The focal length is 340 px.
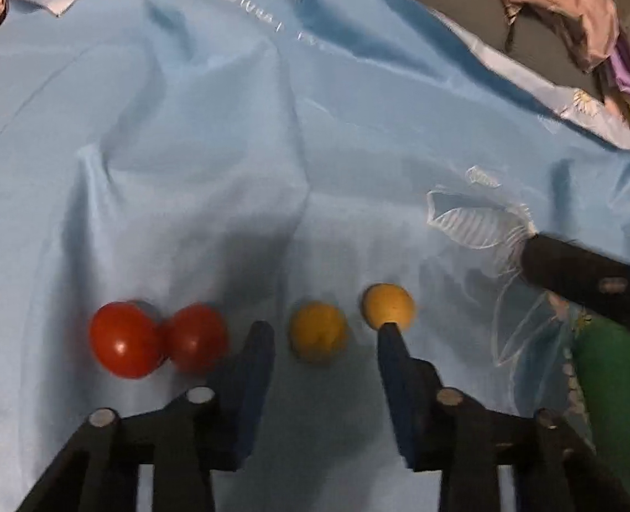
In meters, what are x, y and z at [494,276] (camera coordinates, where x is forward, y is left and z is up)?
(0.207, -0.121, -0.015)

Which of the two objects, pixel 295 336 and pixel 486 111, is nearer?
pixel 295 336

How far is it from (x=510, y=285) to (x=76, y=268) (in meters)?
0.249

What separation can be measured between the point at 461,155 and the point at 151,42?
0.318 metres

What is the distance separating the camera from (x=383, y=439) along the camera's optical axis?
0.470 feet

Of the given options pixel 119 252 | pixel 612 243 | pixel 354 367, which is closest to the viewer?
pixel 119 252

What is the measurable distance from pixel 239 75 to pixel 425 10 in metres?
0.291

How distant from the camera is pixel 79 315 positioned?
0.370 ft

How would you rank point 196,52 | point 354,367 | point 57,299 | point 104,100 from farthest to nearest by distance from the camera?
1. point 196,52
2. point 104,100
3. point 354,367
4. point 57,299

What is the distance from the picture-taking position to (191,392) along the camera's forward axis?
7.9 centimetres

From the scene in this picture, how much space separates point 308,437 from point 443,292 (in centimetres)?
11.7

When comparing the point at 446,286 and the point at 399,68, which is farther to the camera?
the point at 399,68

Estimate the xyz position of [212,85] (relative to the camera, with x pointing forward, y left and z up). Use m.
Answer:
(0.208, 0.073, 0.118)

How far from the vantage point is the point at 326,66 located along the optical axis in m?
0.319

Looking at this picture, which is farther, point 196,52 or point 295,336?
point 196,52

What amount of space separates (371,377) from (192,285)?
9.7 centimetres

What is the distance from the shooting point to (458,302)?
0.649 feet

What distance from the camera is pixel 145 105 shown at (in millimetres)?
182

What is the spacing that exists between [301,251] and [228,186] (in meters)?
0.050

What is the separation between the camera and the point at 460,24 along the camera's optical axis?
1.161 feet

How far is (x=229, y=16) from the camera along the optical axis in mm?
218

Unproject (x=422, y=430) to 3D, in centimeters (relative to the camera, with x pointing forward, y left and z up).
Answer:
(7.0, -2.5, -4.2)

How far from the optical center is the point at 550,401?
159 mm
